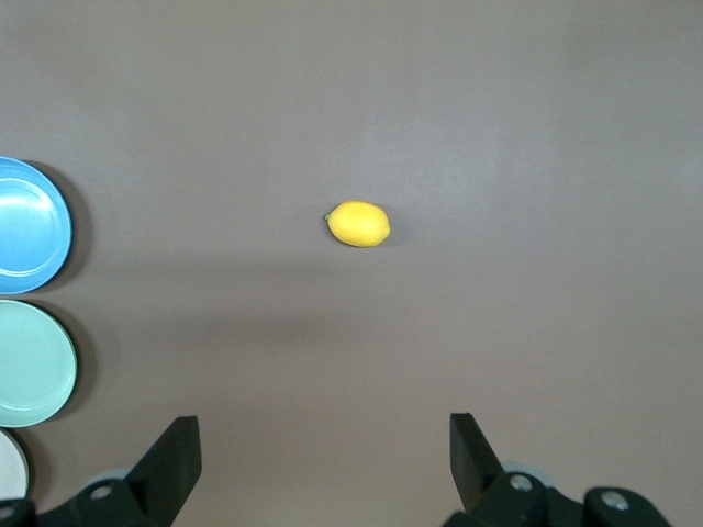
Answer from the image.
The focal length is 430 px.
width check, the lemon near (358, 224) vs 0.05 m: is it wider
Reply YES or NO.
YES

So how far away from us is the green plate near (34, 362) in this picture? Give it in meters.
Roughly 0.651 m

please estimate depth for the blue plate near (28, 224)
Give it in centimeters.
Roughly 61.9 cm

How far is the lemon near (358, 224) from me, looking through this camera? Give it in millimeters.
Roughly 574 mm

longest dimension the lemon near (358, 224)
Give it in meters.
Roughly 0.087 m

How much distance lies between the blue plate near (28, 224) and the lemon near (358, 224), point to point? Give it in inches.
Roughly 19.2 in

